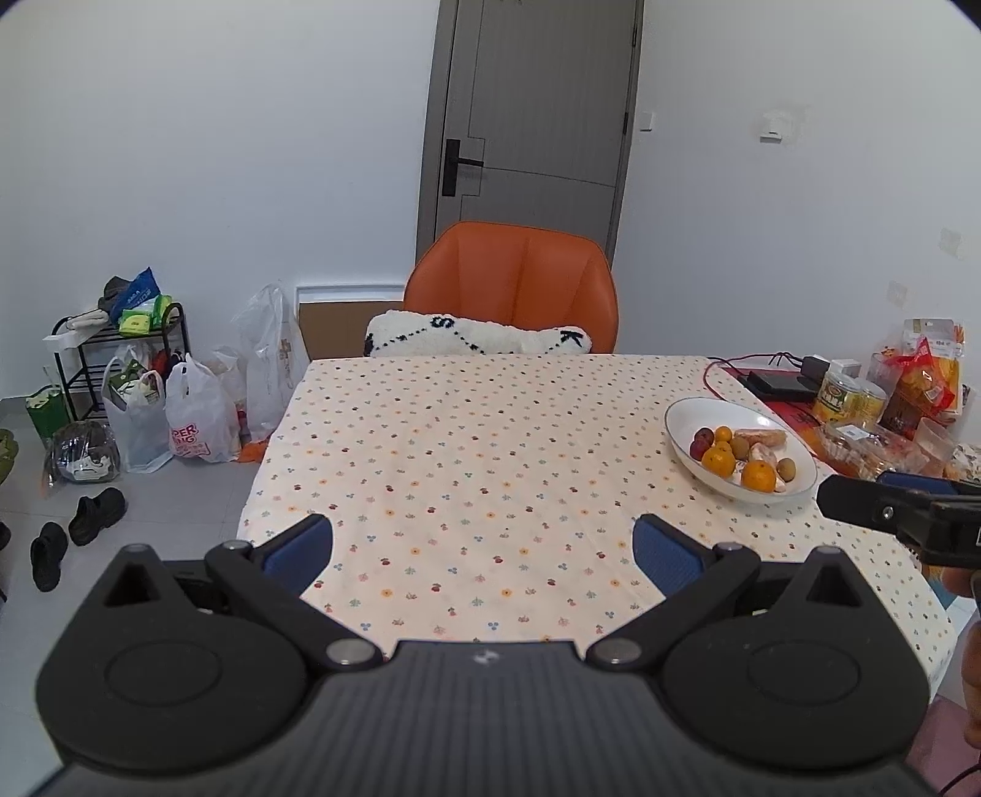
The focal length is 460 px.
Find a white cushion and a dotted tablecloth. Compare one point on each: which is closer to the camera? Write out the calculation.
White cushion: at (479, 338), depth ≈ 94.1 cm
Dotted tablecloth: at (466, 442), depth ≈ 49.2 cm
Depths: 49.2 < 94.1
Closer to the camera: dotted tablecloth
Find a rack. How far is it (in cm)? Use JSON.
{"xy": [99, 338], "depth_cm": 133.0}
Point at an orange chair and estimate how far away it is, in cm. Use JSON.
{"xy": [512, 289], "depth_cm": 102.3}
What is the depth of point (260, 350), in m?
1.510
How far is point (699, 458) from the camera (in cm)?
48.6
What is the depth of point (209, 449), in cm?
139.8
